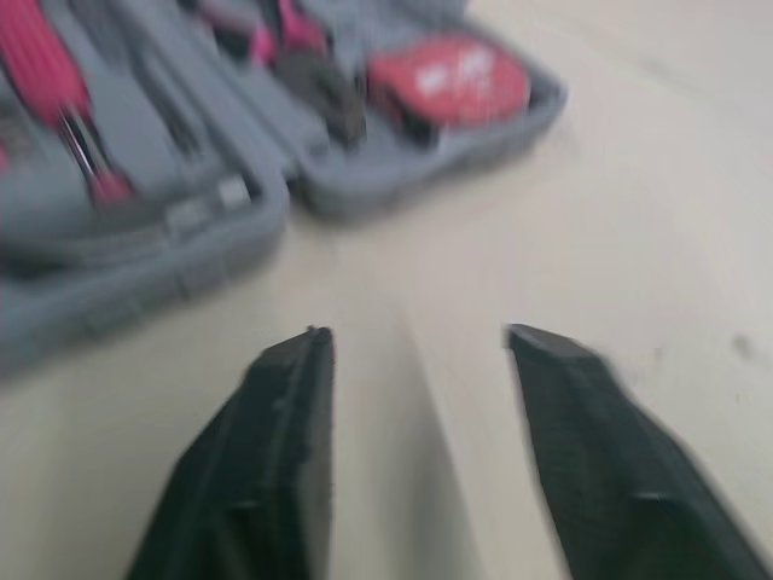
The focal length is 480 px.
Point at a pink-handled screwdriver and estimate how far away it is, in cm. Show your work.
Pixel: (41, 69)
Opposite edges: (36, 115), (85, 87)
Size in pixels = √((85 - 36)² + (115 - 87)²) = 56 px
Actual size ≈ 1.8 cm
Depth = focal length · actual size / size in pixels = 480 · 1.8 / 56 = 15.4 cm
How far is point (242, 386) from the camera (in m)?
0.071
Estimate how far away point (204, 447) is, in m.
0.064
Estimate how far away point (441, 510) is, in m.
0.105
